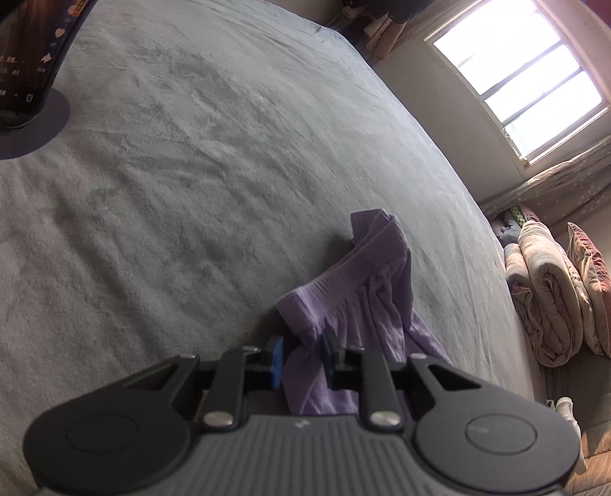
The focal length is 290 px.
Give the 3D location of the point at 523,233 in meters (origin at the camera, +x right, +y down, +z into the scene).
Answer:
(1.127, -0.182, 1.119)

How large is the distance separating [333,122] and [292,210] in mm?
250

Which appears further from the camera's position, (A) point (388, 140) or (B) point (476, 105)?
(B) point (476, 105)

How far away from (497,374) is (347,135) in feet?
1.692

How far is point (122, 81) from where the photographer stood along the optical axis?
0.169 meters

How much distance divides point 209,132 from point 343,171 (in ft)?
0.580

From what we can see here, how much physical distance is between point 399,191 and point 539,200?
88.78 inches

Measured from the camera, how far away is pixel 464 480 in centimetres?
3.8

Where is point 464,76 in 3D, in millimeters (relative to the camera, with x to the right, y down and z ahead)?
(1386, -1636, 1718)

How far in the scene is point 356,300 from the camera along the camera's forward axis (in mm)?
215

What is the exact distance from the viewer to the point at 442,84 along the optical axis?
181.0 cm

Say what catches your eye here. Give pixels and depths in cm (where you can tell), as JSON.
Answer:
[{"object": "waistband fabric", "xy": [336, 290], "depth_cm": 20.4}, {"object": "window", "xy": [523, 76]}]

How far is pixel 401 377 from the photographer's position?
0.302 ft

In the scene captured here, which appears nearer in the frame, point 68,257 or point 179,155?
point 68,257

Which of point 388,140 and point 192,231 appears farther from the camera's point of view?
point 388,140

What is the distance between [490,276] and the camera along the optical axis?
2.338 feet

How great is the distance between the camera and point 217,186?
189mm

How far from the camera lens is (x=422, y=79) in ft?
6.104
